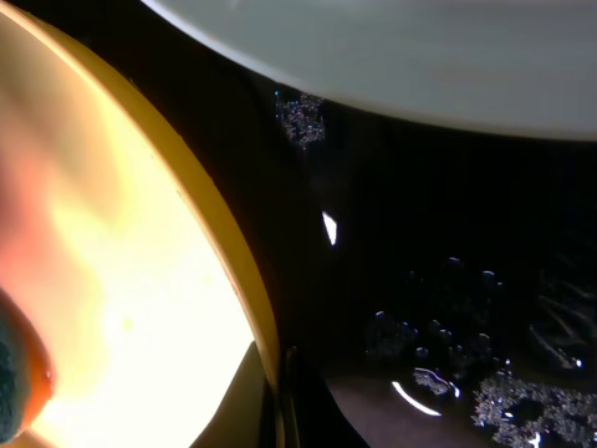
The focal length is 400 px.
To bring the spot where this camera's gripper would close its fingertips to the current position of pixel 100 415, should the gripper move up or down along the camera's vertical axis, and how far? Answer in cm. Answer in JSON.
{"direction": "down", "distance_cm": 3.0}

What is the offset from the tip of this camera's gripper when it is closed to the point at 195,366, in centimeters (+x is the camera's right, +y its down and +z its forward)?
(-2.0, 0.4, 1.3)

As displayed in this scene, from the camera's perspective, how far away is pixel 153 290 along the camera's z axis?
0.345 ft

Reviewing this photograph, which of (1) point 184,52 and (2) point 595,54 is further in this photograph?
(1) point 184,52

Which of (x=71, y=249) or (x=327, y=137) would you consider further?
(x=71, y=249)

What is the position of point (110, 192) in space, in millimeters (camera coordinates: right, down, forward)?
(-48, -8, 99)

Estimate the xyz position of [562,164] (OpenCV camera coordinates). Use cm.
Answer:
(4.2, -0.9, 6.7)

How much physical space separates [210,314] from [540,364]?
7.1 centimetres

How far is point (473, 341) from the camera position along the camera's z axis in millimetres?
83

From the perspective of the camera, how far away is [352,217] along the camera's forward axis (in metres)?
0.082

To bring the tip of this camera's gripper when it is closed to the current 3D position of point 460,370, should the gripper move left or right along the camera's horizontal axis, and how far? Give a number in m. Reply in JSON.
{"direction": "right", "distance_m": 0.041}

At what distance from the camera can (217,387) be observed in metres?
0.108

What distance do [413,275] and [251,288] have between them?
3.3 centimetres

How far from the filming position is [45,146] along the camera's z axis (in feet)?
0.331

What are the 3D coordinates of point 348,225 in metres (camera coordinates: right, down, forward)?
(0.010, 0.000, 0.083)

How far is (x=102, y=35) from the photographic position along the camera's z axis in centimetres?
8.6

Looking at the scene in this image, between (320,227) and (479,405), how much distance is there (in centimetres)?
5.0

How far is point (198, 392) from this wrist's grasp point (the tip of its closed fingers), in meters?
0.029

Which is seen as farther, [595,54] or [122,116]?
[122,116]

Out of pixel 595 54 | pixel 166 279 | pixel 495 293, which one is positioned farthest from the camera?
pixel 166 279

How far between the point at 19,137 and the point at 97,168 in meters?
0.027

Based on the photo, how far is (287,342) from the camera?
98mm

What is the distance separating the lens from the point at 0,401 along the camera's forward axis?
127 mm

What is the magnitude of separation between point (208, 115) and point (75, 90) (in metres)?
0.036

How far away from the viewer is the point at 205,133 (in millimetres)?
86

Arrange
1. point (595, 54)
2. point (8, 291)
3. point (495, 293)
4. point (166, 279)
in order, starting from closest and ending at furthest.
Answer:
point (595, 54)
point (495, 293)
point (166, 279)
point (8, 291)

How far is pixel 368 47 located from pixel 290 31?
0.042 feet
